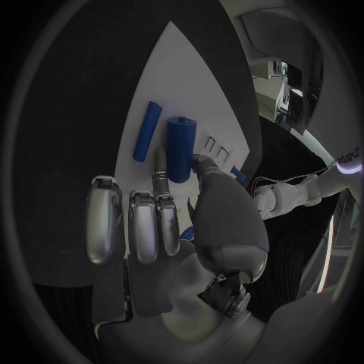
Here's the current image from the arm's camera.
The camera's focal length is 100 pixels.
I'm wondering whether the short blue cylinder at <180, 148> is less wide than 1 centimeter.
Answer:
No.
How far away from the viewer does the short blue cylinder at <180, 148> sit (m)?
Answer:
0.107 meters.
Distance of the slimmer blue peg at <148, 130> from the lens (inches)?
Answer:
3.6 inches.
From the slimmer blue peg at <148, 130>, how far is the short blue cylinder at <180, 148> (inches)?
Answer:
1.4 inches.
